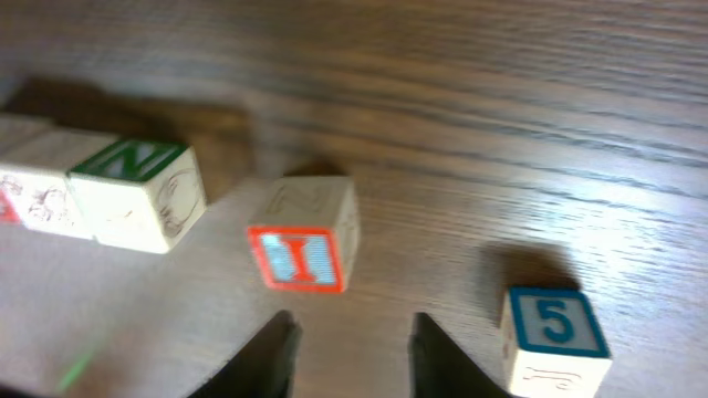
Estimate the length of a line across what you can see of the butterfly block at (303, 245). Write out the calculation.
Real span: about 4.2 cm
Edge pixels: (303, 177), (303, 291)
Span in the image = 291 - 177 = 114 px
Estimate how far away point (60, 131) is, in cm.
14.2
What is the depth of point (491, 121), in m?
0.112
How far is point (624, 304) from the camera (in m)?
0.143
